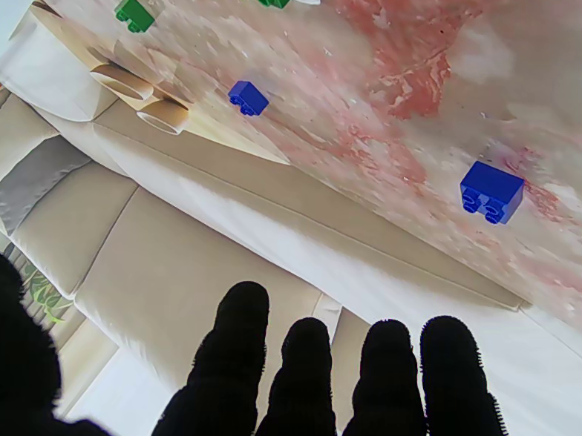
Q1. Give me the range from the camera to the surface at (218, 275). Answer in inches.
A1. 23.2 inches

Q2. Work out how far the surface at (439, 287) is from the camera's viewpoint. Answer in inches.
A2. 18.5 inches

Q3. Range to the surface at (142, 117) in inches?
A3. 27.9 inches

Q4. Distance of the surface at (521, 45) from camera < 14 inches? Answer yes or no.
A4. Yes

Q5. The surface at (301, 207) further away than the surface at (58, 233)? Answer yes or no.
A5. No

